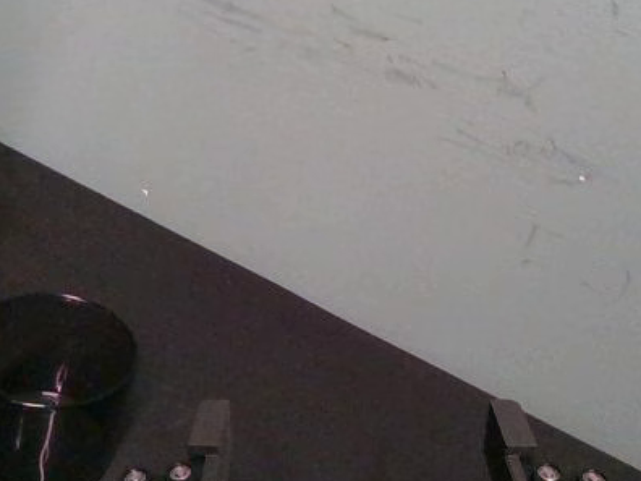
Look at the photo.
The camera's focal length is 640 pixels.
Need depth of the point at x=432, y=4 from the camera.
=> 359 millimeters.
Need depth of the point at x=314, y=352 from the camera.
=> 396 millimeters.
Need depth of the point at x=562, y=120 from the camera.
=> 359 millimeters.
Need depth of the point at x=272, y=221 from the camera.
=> 442 millimeters.
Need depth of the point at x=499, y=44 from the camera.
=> 356 millimeters.
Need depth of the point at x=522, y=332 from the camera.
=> 413 millimeters.
